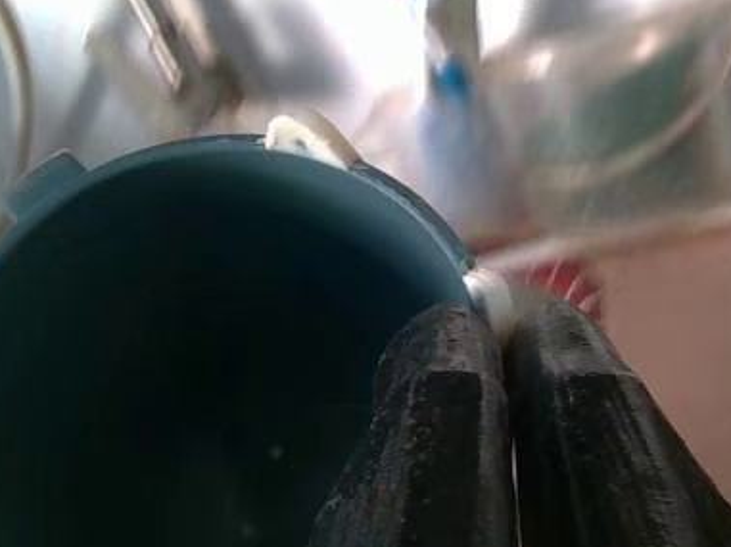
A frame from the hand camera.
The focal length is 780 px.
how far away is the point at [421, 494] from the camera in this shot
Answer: 2.4 in.
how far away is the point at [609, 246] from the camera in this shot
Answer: 13.8 in.
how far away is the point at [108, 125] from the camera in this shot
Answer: 19.9 in.
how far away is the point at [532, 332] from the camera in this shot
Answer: 3.4 in.
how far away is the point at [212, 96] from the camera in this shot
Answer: 17.5 in.
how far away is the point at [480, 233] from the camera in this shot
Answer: 16.1 in.
